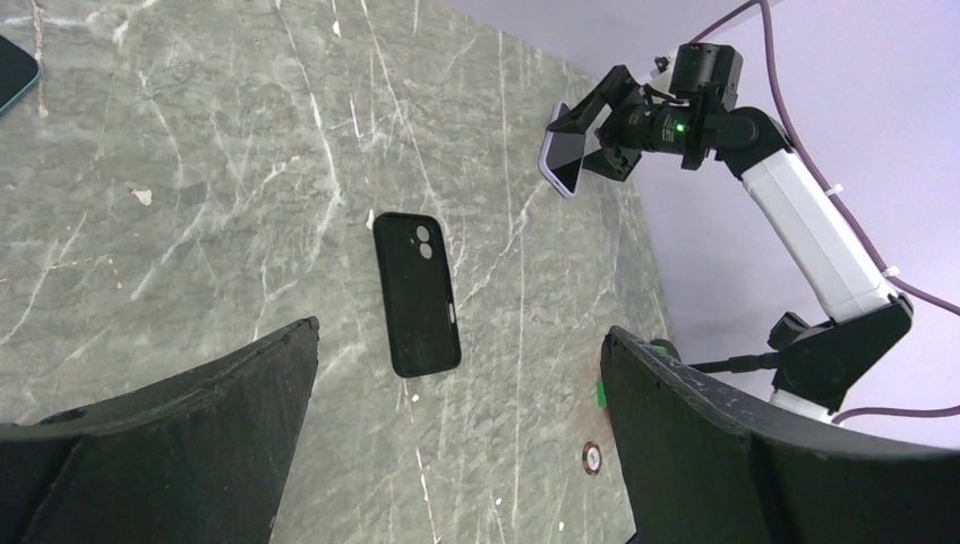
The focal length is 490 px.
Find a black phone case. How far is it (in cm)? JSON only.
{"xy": [414, 277], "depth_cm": 46.4}
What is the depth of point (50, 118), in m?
0.292
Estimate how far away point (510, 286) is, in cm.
56.6
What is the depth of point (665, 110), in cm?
57.2
